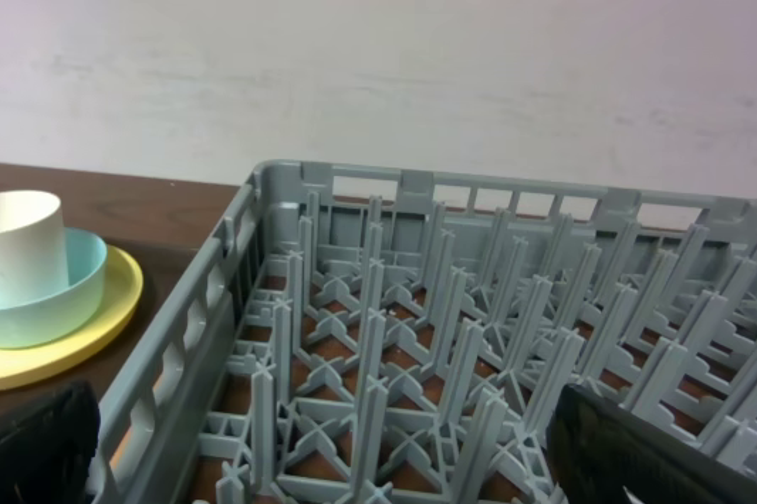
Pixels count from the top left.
Q1. In the camera's view, which direction should the gripper travel to reach the cup at pixel 26,234, left or right?
A1. left

Q2. Ignoring the half of the frame that the part of the light blue bowl at pixel 26,325 is in, which half remains to look at, right or left?
A2. right

